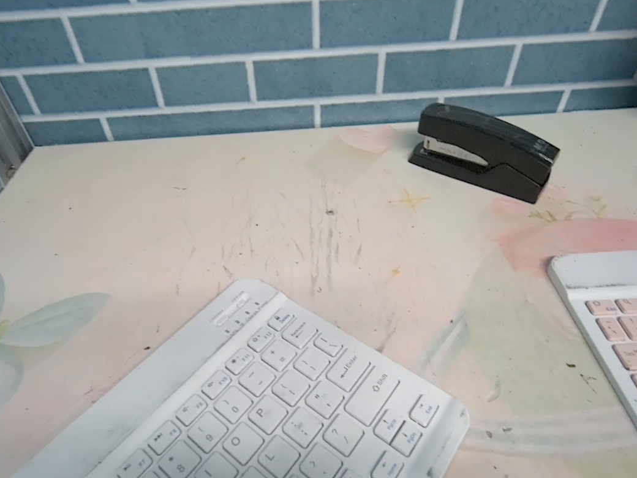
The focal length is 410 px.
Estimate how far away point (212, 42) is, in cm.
33.9
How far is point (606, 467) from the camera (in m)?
0.175
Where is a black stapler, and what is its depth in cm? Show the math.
Pixel: (475, 147)
Edges: (418, 129), (549, 172)
Apparent size = sqrt((549 - 418)^2 + (172 - 129)^2) = 138 px
Physical size ≈ 9.7 cm
Distance from the camera = focal length * physical size / apparent size = 410 * 9.7 / 138 = 28.8 cm
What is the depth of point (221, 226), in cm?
29.6
